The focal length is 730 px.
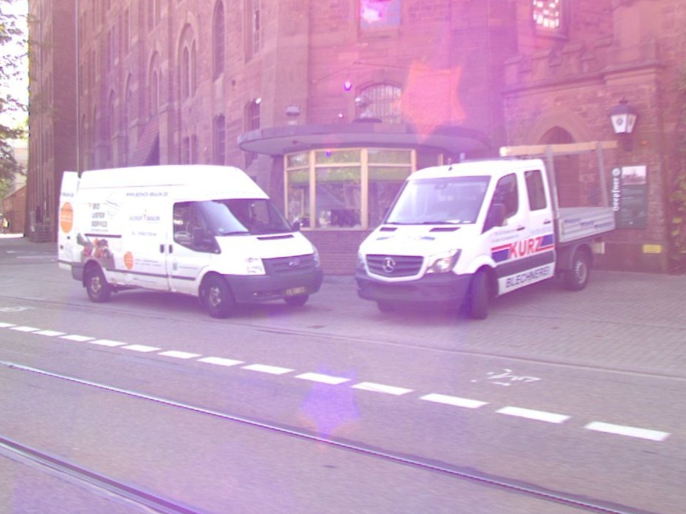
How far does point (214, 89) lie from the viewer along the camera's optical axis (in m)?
23.9

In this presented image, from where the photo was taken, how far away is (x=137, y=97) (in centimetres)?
3331

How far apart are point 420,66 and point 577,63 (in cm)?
377

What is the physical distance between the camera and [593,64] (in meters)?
16.0

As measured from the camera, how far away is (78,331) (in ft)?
33.7

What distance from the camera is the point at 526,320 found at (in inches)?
424

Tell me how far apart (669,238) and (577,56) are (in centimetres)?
437

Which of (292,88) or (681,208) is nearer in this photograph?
(681,208)

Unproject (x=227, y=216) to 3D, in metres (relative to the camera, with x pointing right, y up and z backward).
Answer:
(-2.13, 0.73, -13.22)

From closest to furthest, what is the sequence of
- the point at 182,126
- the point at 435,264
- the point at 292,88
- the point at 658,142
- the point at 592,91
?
the point at 435,264 < the point at 658,142 < the point at 592,91 < the point at 292,88 < the point at 182,126

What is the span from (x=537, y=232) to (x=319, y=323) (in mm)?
3805

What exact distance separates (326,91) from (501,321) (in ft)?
32.2

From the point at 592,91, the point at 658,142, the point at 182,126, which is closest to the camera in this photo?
the point at 658,142

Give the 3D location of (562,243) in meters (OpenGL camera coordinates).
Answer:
(3.65, 0.23, -12.36)

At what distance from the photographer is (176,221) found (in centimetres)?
1239

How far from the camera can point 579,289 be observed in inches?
516

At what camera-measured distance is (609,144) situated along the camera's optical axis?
46.6 feet

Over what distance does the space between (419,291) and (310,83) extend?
9822 mm

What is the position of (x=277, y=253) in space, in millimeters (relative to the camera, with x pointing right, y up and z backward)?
(-1051, 60, -11516)

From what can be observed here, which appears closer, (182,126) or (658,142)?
(658,142)

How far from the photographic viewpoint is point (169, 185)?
40.6 ft

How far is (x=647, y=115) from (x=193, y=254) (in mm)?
9445

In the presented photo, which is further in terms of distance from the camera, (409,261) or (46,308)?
(46,308)
